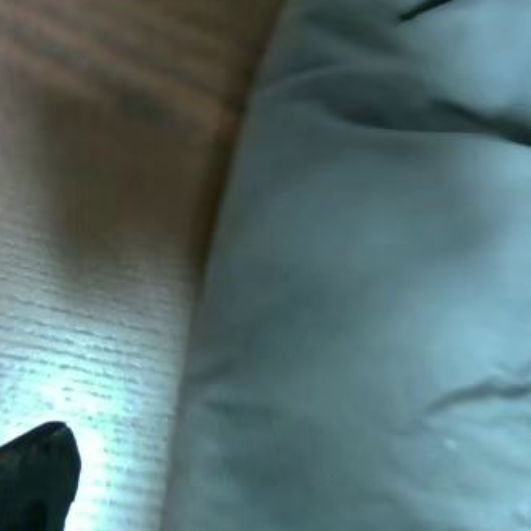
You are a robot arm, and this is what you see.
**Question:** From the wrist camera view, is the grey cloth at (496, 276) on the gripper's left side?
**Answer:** No

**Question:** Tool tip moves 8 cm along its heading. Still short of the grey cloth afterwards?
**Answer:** Yes

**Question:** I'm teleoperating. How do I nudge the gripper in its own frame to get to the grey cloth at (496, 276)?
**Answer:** Right: 7.7 cm, down: 3.4 cm, forward: 13.4 cm

